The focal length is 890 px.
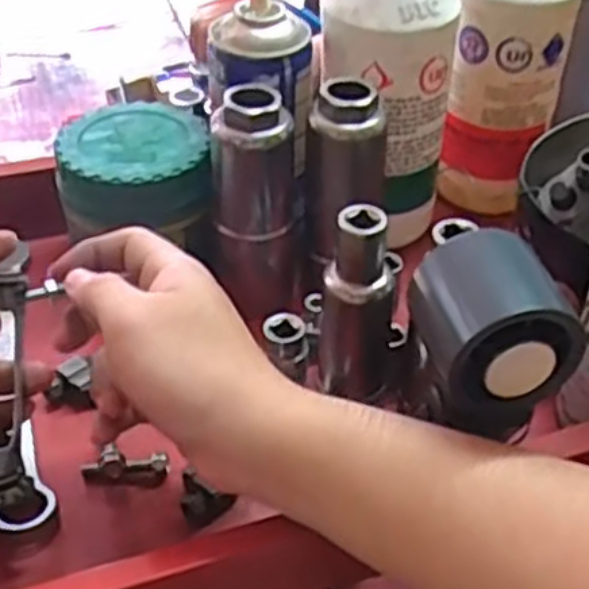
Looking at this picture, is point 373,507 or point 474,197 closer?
point 373,507

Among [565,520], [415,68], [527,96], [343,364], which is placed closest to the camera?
[565,520]

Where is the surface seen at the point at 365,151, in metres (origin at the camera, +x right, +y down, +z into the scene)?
(0.043, -0.086, 0.538)

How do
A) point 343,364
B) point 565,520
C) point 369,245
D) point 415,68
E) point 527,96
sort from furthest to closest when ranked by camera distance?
point 527,96 → point 415,68 → point 343,364 → point 369,245 → point 565,520

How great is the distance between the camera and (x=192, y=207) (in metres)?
0.574

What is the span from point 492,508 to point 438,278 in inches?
4.02

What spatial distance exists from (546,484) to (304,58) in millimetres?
324

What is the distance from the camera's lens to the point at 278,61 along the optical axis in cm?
53.9

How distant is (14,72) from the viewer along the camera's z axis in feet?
6.483

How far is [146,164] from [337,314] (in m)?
0.170

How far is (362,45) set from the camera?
0.547 m

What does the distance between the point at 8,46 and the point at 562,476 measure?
1.968m

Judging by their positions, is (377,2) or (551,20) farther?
(551,20)

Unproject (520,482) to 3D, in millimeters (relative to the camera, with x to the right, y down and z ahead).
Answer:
(88, 73, 342)

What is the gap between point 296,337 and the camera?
0.529m

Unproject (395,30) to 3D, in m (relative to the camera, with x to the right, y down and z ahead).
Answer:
(0.061, -0.159, 0.534)

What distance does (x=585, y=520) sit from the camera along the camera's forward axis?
0.331 metres

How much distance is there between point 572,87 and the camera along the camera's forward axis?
65.1 cm

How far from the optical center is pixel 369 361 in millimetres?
492

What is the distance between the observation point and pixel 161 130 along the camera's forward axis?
587 mm

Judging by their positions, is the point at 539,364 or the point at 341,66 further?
the point at 341,66

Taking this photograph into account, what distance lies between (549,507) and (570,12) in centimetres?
38.8

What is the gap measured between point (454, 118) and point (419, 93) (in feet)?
0.271
